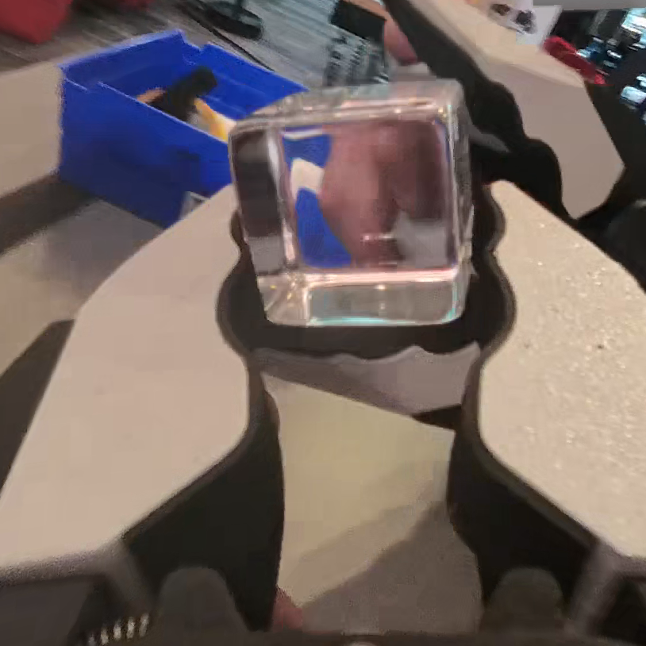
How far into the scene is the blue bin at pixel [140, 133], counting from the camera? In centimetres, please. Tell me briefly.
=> Close to 49.1 cm.
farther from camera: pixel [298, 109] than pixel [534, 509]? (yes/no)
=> yes
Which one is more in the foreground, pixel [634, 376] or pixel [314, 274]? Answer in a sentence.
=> That would be pixel [634, 376].
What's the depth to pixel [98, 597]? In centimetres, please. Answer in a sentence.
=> The camera is 6.6 cm from pixel [98, 597].
